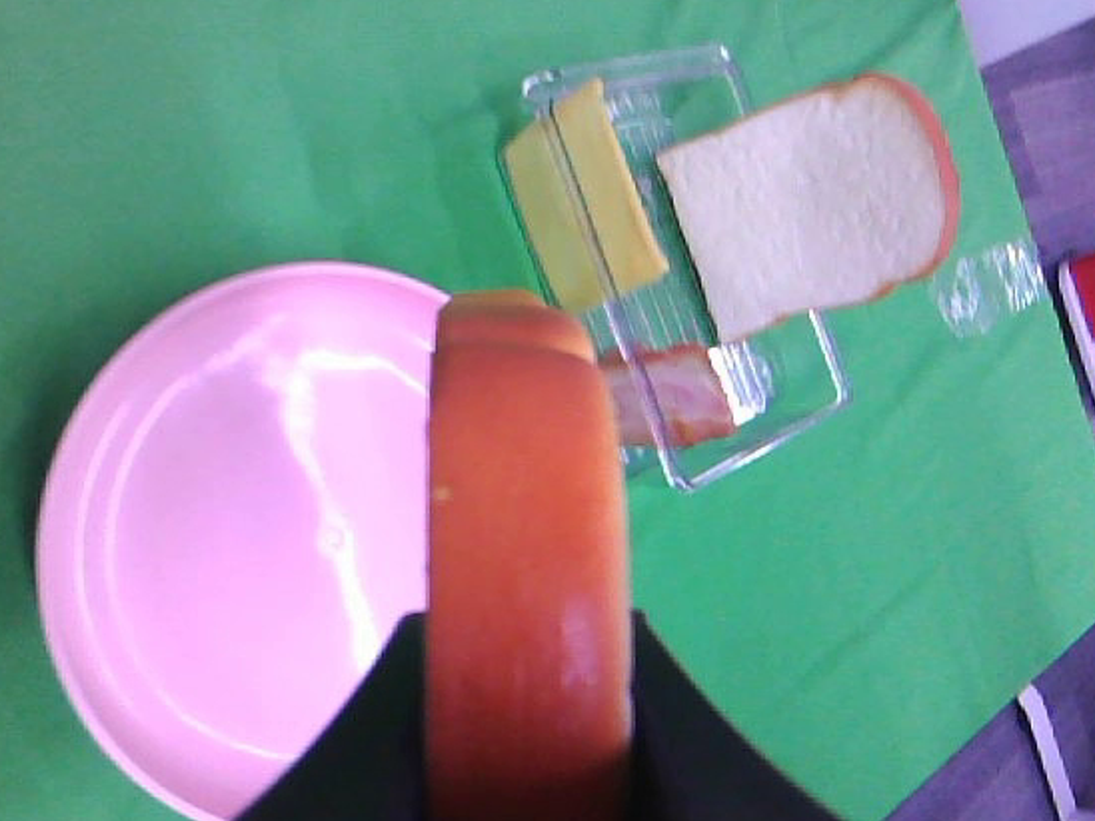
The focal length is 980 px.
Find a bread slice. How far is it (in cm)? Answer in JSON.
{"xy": [818, 204], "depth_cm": 46.1}
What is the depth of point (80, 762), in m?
0.321
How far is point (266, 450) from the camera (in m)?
0.363
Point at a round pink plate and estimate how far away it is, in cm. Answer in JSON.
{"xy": [230, 524], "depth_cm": 35.1}
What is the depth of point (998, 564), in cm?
64.0
